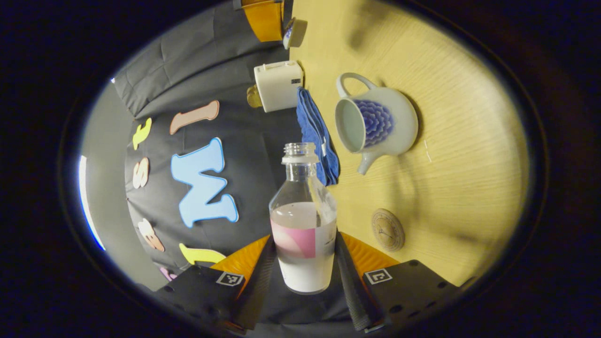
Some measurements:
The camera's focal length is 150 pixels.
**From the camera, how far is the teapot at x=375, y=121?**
Looks like 10.9 centimeters.

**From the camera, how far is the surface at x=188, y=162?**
Looks like 49.3 centimeters.

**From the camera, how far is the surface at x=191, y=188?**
Looks like 48.4 centimeters.

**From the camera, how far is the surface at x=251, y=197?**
Looks like 49.5 centimeters.

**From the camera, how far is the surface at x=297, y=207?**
Looks like 11.0 centimeters.

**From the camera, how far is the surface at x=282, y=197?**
Looks like 11.7 centimeters.

